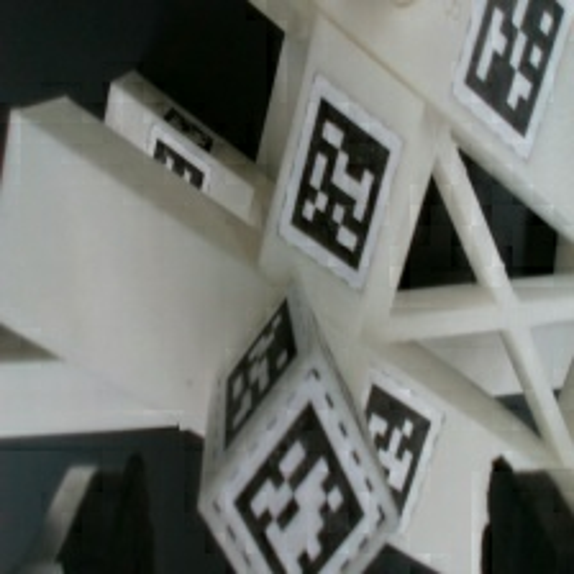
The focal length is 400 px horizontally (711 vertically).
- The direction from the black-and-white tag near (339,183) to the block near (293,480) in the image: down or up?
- Down
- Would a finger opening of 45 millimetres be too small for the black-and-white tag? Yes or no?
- No
